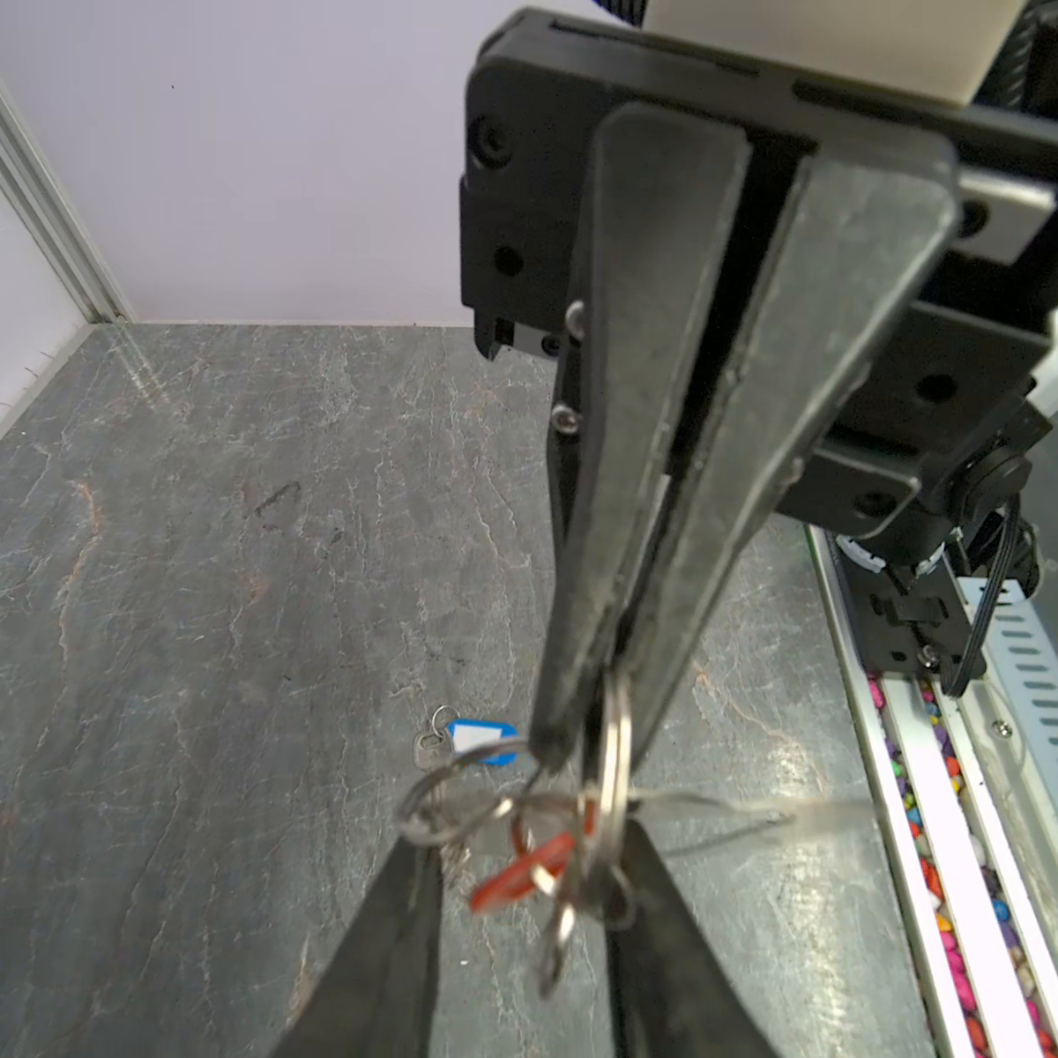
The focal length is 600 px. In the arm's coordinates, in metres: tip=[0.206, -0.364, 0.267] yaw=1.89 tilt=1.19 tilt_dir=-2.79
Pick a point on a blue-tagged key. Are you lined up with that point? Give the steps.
Blue-tagged key: at (473, 733)
Spot straight below the gripper: (551, 1008)
Gap right in the picture ~ -0.039 m
Gap up in the picture ~ 0.124 m
Picture right, in the arm's axes = (cos(yaw), sin(yaw)) = (cos(1.89), sin(1.89)) = (-0.314, 0.949)
Picture up, in the arm's axes = (-sin(yaw), cos(yaw)) = (-0.949, -0.314)
Move = gap right * picture right + gap up * picture up = -0.039 * (-0.314, 0.949) + 0.124 * (-0.949, -0.314) = (-0.105, -0.076) m
New position = tip + move = (0.206, -0.364) + (-0.105, -0.076) = (0.101, -0.440) m
Distance to move = sqrt((-0.105)**2 + (-0.076)**2) = 0.130 m
Lined up (within 0.02 m)? 0.130 >= 0.02, so no
